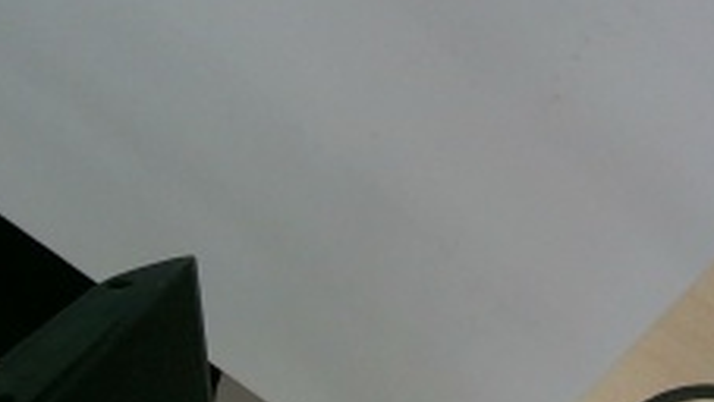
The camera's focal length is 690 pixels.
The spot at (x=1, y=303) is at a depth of 0.520 m.
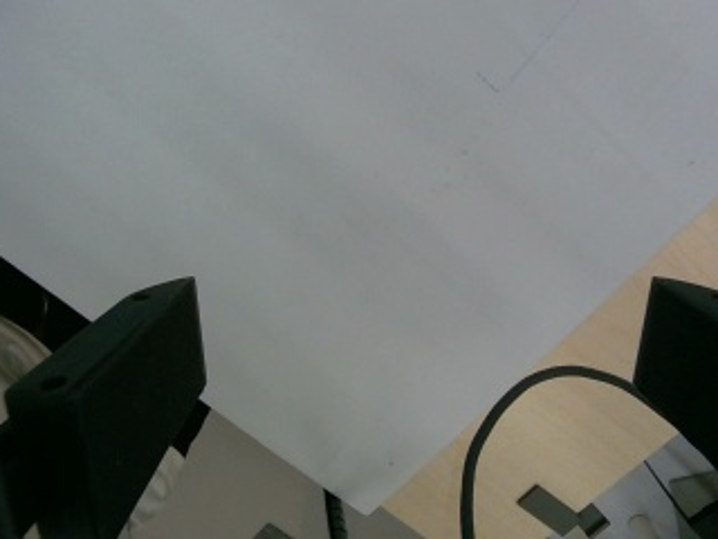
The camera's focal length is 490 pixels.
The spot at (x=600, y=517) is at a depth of 0.384 m.
